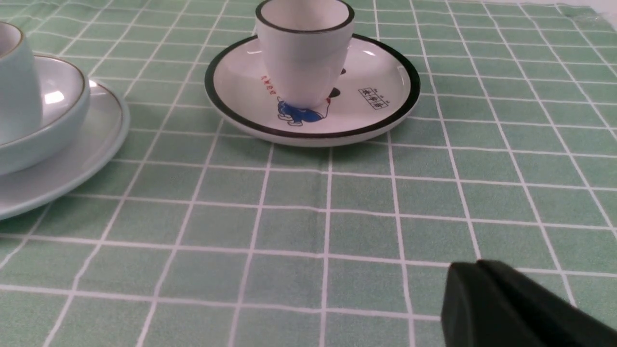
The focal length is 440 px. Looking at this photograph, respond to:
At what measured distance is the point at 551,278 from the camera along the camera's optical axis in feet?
0.885

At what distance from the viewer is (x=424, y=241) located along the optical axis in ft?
0.950

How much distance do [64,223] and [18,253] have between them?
0.102 feet

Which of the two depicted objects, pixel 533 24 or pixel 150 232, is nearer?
pixel 150 232

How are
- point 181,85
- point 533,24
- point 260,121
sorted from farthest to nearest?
1. point 533,24
2. point 181,85
3. point 260,121

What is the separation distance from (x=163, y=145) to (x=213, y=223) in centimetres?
9.9

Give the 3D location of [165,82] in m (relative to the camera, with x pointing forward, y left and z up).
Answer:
(0.425, 0.148, 0.096)

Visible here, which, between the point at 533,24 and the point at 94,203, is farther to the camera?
the point at 533,24

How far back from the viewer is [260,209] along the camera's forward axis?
1.008 ft

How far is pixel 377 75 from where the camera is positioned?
1.396ft

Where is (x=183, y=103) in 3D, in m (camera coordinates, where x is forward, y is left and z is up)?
(0.399, 0.122, 0.071)

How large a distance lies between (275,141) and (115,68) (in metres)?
0.217

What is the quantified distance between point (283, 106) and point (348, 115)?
59 millimetres

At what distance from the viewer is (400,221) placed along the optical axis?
30.1 centimetres

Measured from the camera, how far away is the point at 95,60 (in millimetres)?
453

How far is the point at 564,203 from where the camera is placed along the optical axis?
1.041ft

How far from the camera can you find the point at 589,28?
1.746 ft

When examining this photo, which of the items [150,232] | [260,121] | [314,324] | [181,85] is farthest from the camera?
[181,85]

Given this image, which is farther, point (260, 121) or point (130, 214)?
point (260, 121)

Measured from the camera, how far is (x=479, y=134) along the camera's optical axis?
1.231 feet

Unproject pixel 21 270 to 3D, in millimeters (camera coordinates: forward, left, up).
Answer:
(266, 179, -54)

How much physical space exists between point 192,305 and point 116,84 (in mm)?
265

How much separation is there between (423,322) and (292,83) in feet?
0.701
